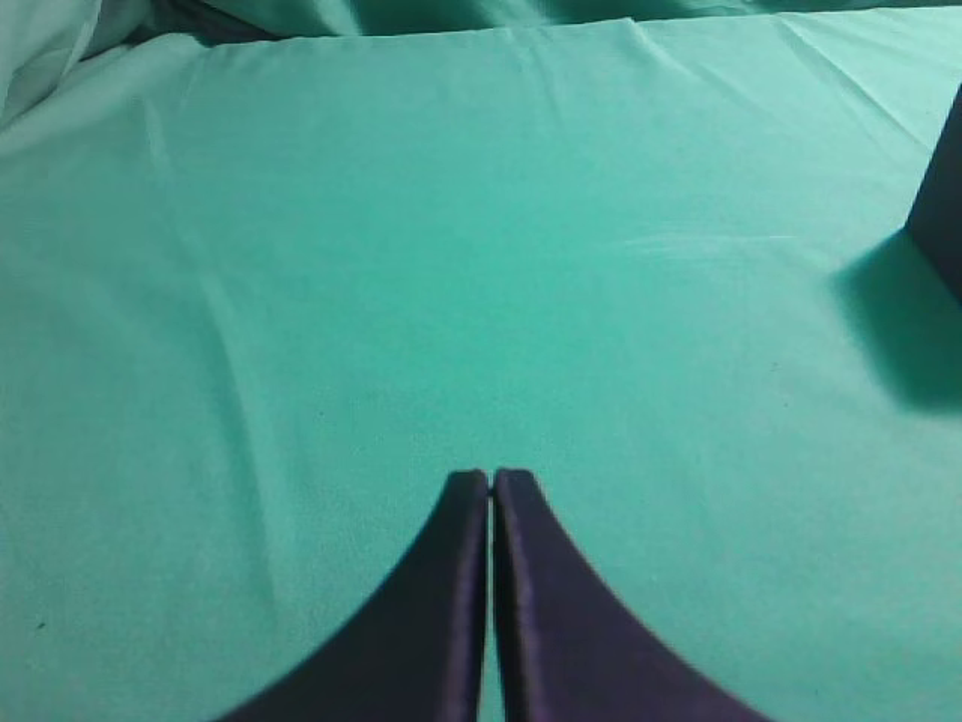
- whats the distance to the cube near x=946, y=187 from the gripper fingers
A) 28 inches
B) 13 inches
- B
